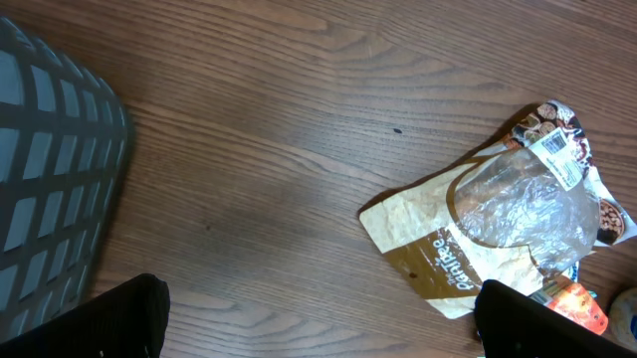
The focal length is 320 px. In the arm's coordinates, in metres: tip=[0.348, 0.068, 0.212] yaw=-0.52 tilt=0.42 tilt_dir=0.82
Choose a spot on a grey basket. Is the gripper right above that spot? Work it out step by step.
Grey basket: at (65, 122)
Where the gripper would land: (296, 202)
Offset right in the picture: about -0.134 m
Offset up in the picture: about 0.061 m
Picture right, in the arm's axes = (cos(yaw), sin(yaw)) = (cos(-0.52), sin(-0.52)) = (0.868, -0.497)
Picture up, in the arm's axes = (-sin(yaw), cos(yaw)) = (0.497, 0.868)
Move = offset right * picture right + offset up * picture up = -0.134 * (0.868, -0.497) + 0.061 * (0.497, 0.868) = (-0.086, 0.120) m
Target = tip + move = (0.348, 0.068) + (-0.086, 0.120) = (0.262, 0.188) m
Length of the move = sqrt((-0.086)^2 + 0.120^2) = 0.148 m
Lined up (within 0.02 m)? 0.148 >= 0.02, so no
